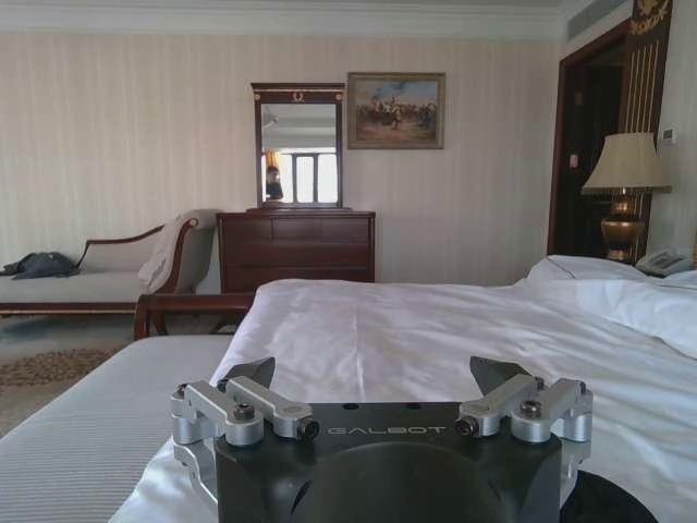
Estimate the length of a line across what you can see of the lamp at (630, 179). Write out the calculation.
Physical size ≈ 59.0 cm
Edge pixels: (604, 237), (651, 134)
Apparent size = √((651 − 604)² + (237 − 134)²) = 113 px
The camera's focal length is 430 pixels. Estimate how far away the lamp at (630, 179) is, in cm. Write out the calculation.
Depth = focal length × physical size / apparent size = 430 × 59.0 / 113 = 224.5 cm
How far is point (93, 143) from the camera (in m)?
3.437
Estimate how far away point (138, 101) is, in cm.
340.8
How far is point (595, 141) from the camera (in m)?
3.397
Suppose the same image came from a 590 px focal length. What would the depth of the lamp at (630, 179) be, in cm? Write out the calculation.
Depth = focal length × physical size / apparent size = 590 × 59.0 / 113 = 308.1 cm
